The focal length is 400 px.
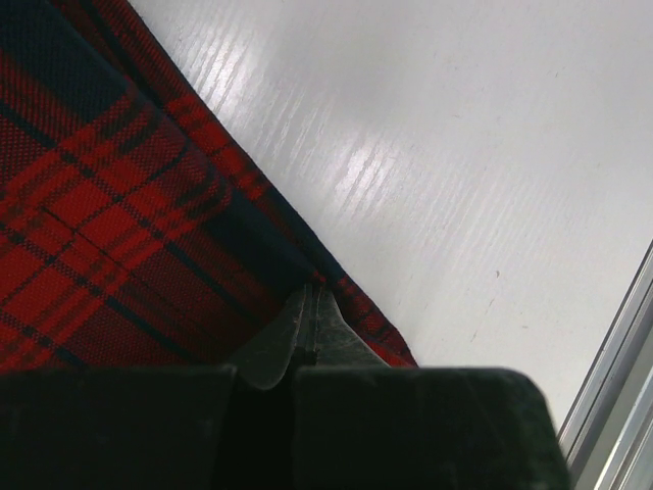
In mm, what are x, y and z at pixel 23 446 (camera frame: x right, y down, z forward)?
(-23, 15, 30)

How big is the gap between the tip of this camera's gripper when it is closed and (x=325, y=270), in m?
0.012

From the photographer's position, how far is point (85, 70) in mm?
124

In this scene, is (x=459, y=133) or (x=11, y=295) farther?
(x=459, y=133)

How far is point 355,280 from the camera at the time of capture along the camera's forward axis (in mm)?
163

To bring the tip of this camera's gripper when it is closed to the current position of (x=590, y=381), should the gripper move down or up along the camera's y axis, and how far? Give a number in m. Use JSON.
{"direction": "down", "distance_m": 0.052}

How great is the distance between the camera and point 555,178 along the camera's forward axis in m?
0.183

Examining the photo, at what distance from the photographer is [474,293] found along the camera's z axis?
180 mm

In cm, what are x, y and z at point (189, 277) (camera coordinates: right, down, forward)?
(-5.1, 1.0, 14.4)

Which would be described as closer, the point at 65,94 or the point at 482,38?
the point at 65,94

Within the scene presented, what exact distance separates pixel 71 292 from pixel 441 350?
148mm

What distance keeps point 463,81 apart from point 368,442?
16.7cm

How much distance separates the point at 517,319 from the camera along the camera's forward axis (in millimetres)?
188

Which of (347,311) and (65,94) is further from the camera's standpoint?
(347,311)

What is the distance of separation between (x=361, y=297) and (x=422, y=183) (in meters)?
0.054

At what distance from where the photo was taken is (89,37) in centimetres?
12.6

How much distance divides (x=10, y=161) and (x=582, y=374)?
0.853 feet

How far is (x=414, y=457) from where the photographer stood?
1.14 inches

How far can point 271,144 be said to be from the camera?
0.483ft

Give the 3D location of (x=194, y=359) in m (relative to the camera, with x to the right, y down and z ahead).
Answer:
(-0.051, 0.041, 0.149)

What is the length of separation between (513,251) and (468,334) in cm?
4.3

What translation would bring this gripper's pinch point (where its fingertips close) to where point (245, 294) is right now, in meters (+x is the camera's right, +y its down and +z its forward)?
(-0.026, 0.000, 0.001)

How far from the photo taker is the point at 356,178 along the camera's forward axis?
15.8 centimetres

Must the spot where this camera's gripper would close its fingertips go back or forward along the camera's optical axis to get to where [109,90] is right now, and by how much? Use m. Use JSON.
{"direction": "back", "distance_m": 0.023}

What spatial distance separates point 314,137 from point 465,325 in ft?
0.349
